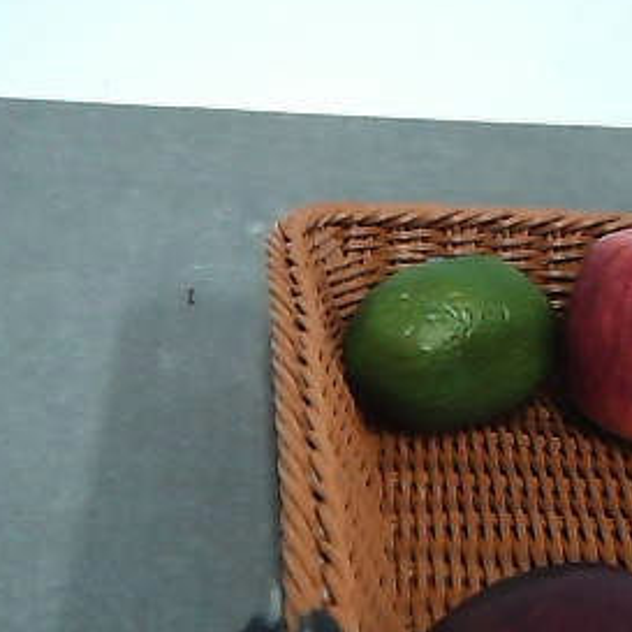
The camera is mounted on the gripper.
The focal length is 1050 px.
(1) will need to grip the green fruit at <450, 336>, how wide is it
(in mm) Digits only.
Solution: 71
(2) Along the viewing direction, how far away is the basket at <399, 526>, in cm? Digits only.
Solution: 32.2
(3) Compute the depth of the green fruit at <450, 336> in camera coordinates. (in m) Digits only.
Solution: 0.336
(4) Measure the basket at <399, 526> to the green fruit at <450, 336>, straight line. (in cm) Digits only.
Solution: 6.3
